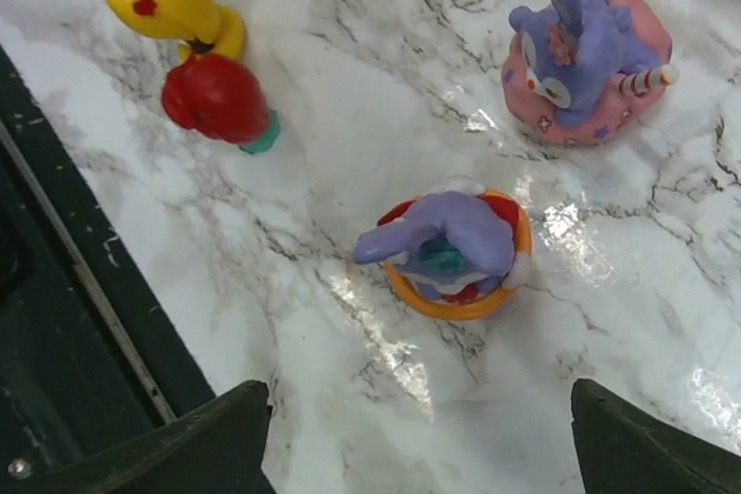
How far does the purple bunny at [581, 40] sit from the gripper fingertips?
10.5cm

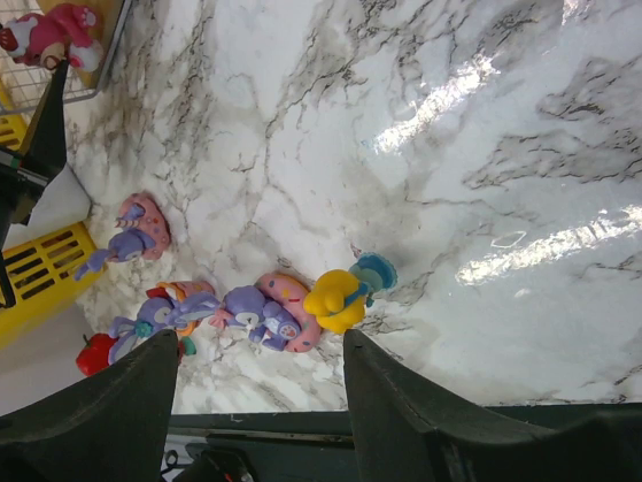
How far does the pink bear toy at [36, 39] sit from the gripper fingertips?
27.1cm

